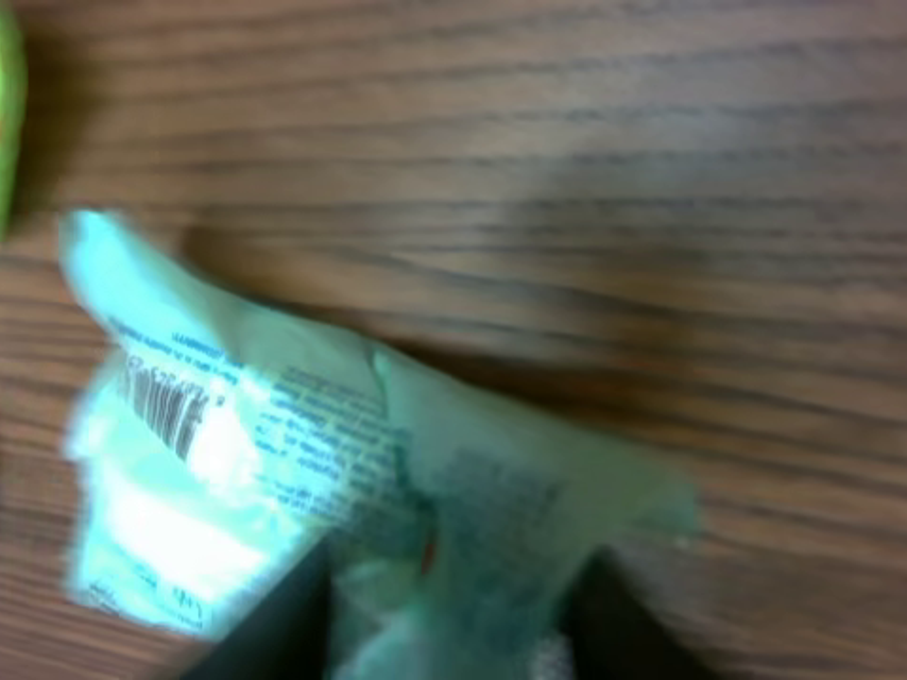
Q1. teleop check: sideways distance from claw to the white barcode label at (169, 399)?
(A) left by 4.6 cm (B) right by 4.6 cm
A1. A

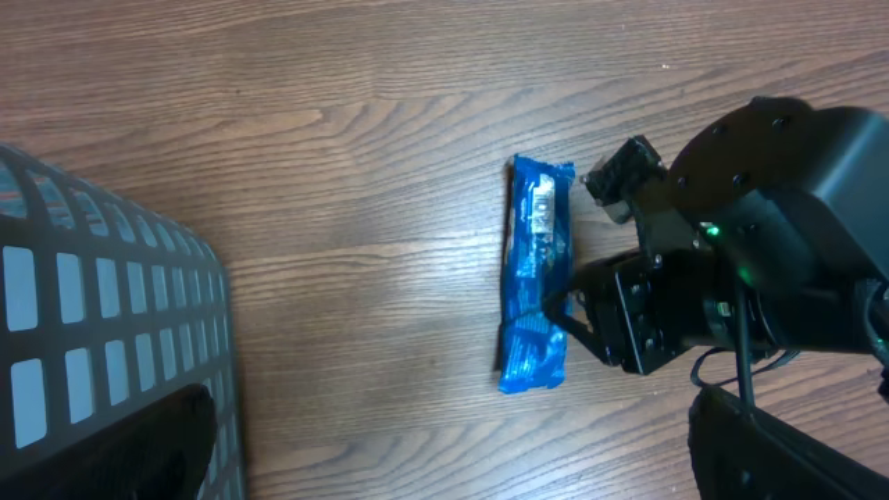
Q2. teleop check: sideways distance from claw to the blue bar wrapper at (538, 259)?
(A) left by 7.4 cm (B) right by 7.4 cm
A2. B

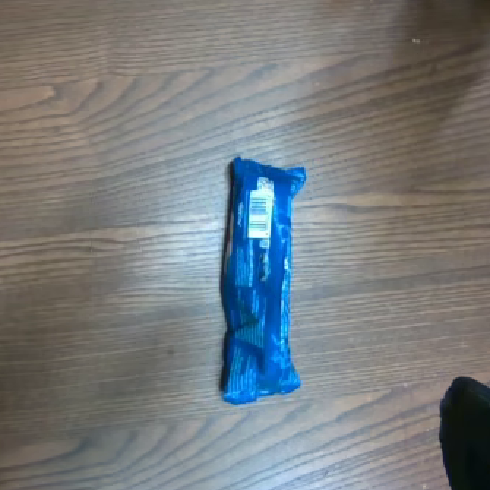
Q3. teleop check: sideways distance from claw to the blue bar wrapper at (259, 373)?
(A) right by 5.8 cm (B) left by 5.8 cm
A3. A

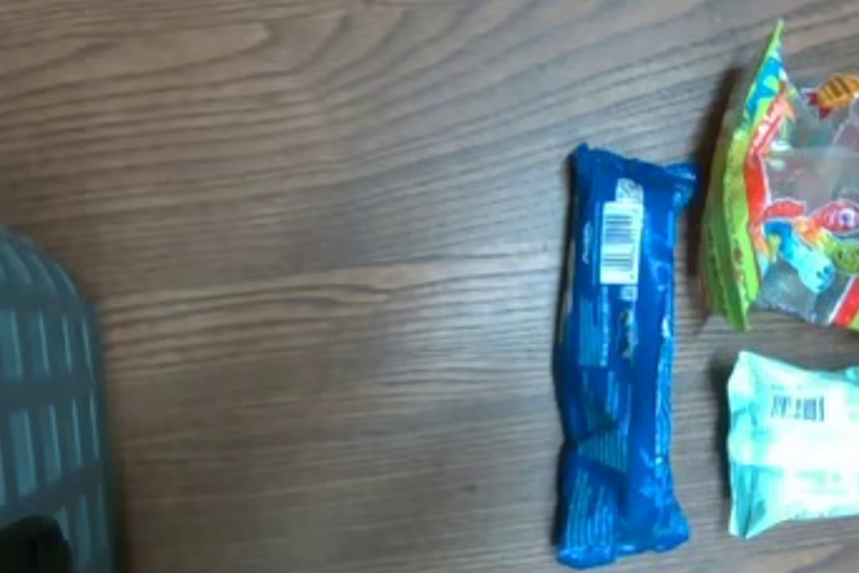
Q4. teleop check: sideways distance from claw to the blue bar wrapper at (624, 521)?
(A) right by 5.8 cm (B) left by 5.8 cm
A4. A

